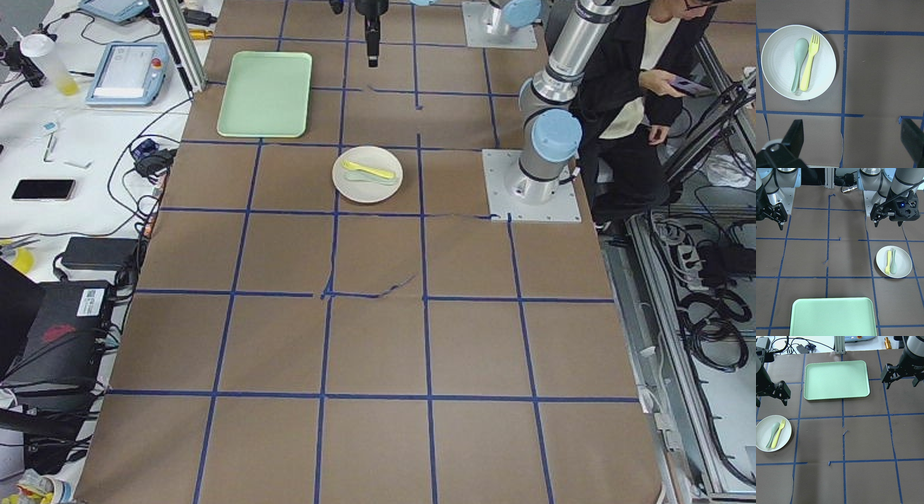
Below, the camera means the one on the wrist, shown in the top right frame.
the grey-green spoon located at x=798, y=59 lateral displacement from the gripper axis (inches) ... left by 5.1
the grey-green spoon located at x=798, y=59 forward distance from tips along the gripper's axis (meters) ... 0.292
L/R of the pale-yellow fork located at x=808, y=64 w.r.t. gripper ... left
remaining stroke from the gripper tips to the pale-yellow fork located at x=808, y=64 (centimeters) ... 29.5
